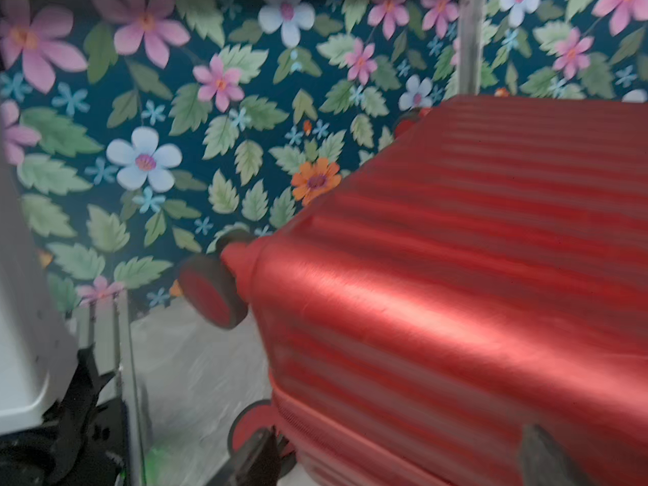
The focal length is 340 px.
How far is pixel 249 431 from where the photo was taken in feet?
1.214

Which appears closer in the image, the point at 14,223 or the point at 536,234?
the point at 536,234

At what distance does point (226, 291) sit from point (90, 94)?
0.419 meters

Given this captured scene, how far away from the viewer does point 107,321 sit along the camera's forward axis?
0.593m

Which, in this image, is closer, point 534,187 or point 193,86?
point 534,187

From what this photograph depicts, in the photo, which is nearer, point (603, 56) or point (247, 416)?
point (247, 416)

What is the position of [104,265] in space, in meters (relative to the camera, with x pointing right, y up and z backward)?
(-0.335, -0.034, -0.630)

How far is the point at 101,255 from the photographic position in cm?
62.1

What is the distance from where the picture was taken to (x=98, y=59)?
1.689 ft

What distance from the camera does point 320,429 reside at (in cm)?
25.5

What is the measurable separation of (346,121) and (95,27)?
0.375m

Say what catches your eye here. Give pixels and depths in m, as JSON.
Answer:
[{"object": "wheel", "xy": [209, 290], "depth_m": 0.263}]

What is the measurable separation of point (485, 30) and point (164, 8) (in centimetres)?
57.6

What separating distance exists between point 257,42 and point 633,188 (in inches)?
21.53

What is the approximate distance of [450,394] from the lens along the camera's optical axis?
0.516ft

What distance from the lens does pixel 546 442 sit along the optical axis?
0.237ft

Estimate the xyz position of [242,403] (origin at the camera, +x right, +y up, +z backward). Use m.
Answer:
(-0.088, -0.176, -0.427)

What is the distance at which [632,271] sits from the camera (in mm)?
140
